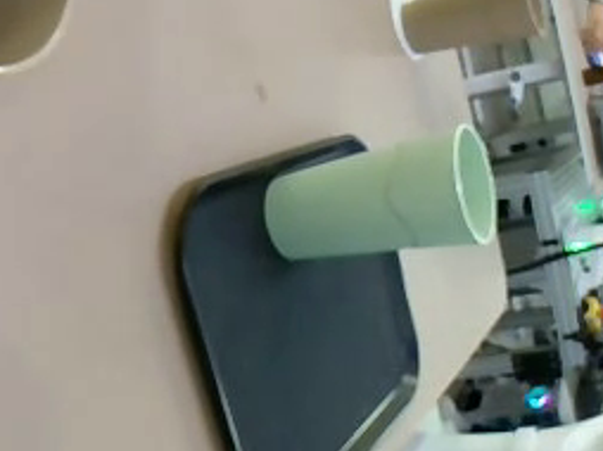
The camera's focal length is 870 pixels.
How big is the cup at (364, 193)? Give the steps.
Actual size ≈ 17.2 cm
Edges: (265, 202), (492, 182)
Size in pixels = √((492 − 265)² + (202 − 182)²) = 228 px
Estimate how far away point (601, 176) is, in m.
2.397
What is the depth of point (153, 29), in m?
0.550
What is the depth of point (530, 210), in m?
2.699
